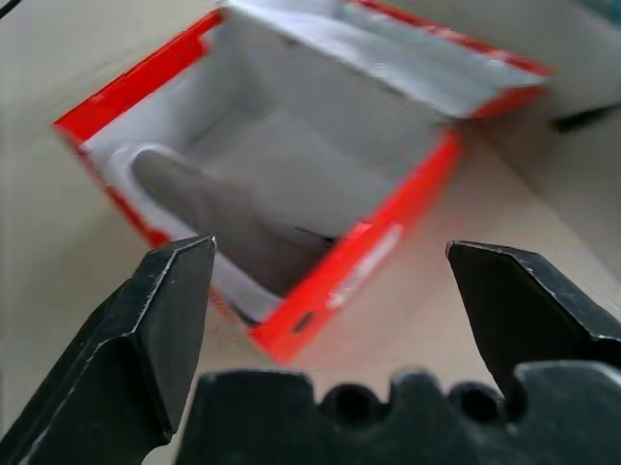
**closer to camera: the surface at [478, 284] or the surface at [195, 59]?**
the surface at [478, 284]

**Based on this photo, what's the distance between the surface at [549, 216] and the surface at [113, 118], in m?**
about 0.288 metres

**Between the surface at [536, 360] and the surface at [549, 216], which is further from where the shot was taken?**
the surface at [549, 216]

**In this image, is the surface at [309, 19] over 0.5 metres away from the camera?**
no

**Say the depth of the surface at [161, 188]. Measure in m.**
about 0.213 metres

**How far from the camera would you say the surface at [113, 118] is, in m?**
about 0.246 metres

